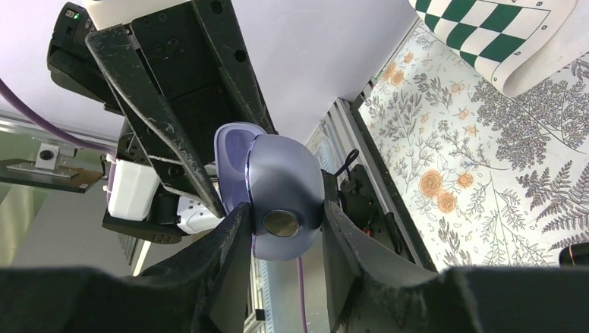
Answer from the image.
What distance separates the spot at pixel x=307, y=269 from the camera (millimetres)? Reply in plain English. In camera coordinates, the spot at pixel x=307, y=269 has a depth of 718 millimetres.
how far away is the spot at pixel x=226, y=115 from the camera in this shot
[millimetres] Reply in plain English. Measured from the camera, the spot at pixel x=226, y=115 is 223 millimetres away.
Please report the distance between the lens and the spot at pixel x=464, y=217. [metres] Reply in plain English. Looking through the camera, the spot at pixel x=464, y=217 is about 0.418 metres away.
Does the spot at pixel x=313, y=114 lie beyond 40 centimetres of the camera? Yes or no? Yes.
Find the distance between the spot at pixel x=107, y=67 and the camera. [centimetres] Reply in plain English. The estimated depth of the spot at pixel x=107, y=67 from the camera is 17.5 centimetres.
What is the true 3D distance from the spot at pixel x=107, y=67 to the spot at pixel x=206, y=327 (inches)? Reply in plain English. The distance separating the spot at pixel x=107, y=67 and the spot at pixel x=206, y=327 is roughly 6.4 inches.
